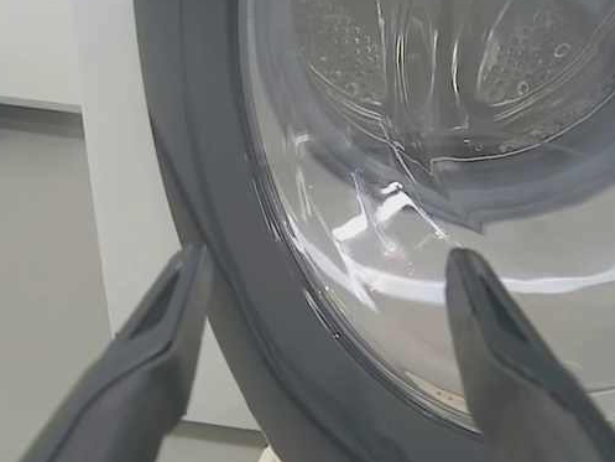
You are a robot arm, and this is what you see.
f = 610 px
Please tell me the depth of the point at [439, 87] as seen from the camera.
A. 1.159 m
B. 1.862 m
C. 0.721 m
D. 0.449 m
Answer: D
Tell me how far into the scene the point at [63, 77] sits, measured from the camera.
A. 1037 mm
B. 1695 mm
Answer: A
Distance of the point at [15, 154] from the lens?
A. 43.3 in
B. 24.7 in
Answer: A
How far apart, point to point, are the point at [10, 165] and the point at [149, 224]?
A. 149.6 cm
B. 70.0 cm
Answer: B
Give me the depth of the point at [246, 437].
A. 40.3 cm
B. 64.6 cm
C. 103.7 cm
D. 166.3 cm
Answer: B
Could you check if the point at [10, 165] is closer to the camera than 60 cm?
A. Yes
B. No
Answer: B
